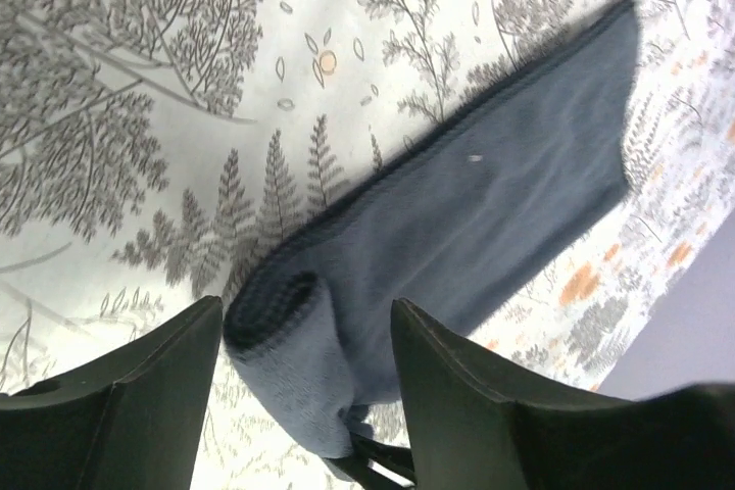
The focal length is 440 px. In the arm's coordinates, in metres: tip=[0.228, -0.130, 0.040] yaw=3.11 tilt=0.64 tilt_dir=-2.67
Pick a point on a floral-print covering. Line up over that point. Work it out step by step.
Floral-print covering: at (120, 137)
Going straight down, the gripper lands at: (257, 257)
Error right in the image ~ -0.039 m
Error up in the image ~ 0.055 m
Image right, in the arm's axes = (cos(yaw), sin(yaw)) = (cos(3.11), sin(3.11)) = (-1.000, 0.032)
Image up, in the arm's axes = (-sin(yaw), cos(yaw)) = (-0.032, -1.000)
Move = error right * image right + error up * image up = -0.039 * (-1.000, 0.032) + 0.055 * (-0.032, -1.000) = (0.037, -0.056) m
Goal = tip + move = (0.228, -0.130) + (0.037, -0.056) = (0.265, -0.186) m
Distance to move = sqrt(0.037**2 + (-0.056)**2) = 0.067 m
Lined up already (within 0.02 m)? 0.067 >= 0.02, so no
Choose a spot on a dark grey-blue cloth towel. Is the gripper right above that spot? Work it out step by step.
Dark grey-blue cloth towel: at (439, 237)
Going straight down, the gripper lands at: (257, 257)
Error right in the image ~ 0.099 m
Error up in the image ~ -0.020 m, after correcting for the viewing angle (in raw pixels, the point is above the landing spot)
Image right, in the arm's axes = (cos(yaw), sin(yaw)) = (cos(3.11), sin(3.11)) = (-1.000, 0.032)
Image up, in the arm's axes = (-sin(yaw), cos(yaw)) = (-0.032, -1.000)
Move = error right * image right + error up * image up = 0.099 * (-1.000, 0.032) + (-0.020) * (-0.032, -1.000) = (-0.098, 0.023) m
Goal = tip + move = (0.228, -0.130) + (-0.098, 0.023) = (0.130, -0.107) m
Distance to move = sqrt((-0.098)**2 + 0.023**2) = 0.101 m
Lined up (within 0.02 m)? 0.101 >= 0.02, so no
